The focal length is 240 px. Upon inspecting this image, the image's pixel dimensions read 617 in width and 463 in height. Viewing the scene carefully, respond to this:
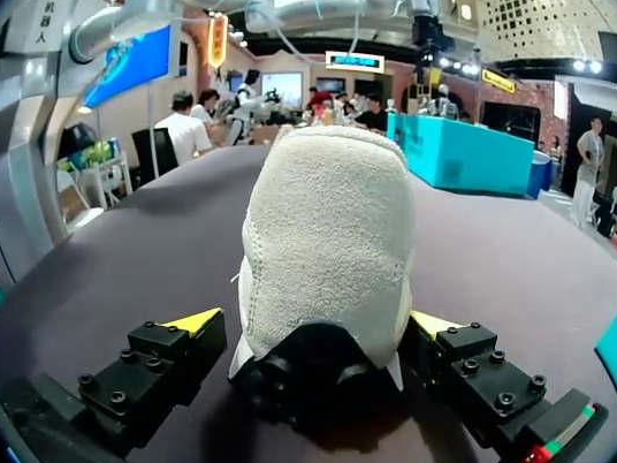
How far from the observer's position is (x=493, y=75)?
3630 millimetres

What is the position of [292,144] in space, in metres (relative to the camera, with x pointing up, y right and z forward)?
(0.023, -0.004, 0.062)

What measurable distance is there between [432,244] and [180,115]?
1.938 metres

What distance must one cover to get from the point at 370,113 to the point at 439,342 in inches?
125.31

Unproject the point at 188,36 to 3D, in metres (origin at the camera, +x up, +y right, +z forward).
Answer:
(3.635, -2.292, 3.016)

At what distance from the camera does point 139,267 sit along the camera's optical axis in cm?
20.1

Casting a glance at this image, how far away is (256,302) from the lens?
2.71 inches

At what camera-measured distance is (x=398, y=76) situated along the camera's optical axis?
5.521 m

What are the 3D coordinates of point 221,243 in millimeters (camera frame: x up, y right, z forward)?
(-13, -93, 247)

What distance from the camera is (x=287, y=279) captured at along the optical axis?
6.5cm

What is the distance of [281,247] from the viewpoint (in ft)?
0.214

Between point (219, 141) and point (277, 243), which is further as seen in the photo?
point (219, 141)

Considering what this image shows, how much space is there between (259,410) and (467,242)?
274 millimetres

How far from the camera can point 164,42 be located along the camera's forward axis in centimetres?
85.0

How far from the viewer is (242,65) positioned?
5.062 metres

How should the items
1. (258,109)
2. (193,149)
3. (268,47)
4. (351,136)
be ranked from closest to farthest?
(351,136), (193,149), (258,109), (268,47)

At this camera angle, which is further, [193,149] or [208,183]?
[193,149]

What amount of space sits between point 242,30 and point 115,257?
701.7cm

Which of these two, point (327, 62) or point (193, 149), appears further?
point (327, 62)

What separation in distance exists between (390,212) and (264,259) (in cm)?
3.7

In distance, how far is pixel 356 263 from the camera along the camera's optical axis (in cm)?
6.1

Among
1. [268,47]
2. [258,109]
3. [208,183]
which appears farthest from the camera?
[268,47]

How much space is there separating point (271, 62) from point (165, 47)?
618.6cm
